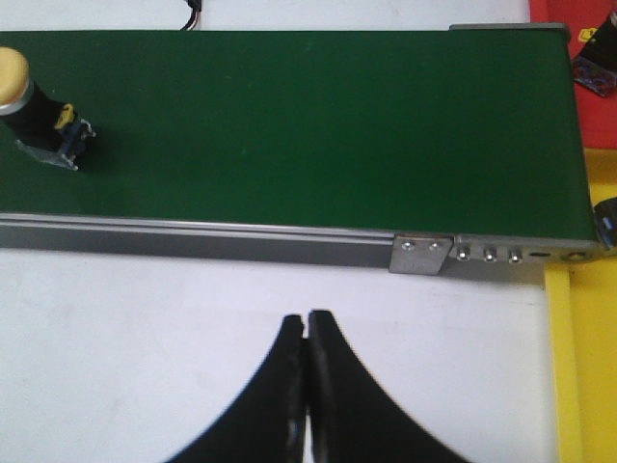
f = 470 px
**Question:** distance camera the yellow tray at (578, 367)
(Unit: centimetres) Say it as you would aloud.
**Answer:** Twenty-nine centimetres.

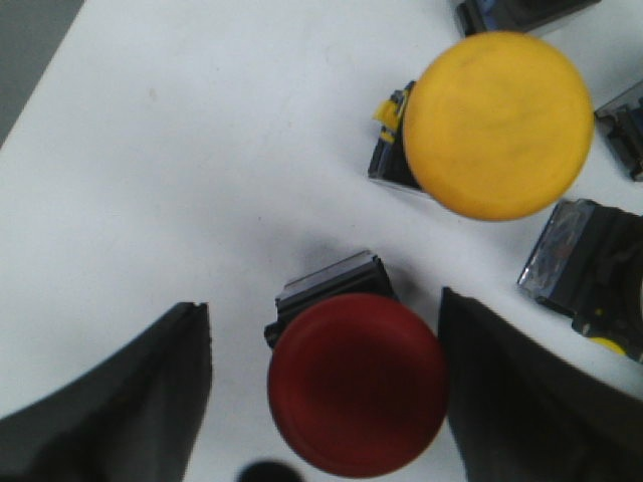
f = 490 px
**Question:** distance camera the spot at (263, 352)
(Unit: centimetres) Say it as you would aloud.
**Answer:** Eighteen centimetres.

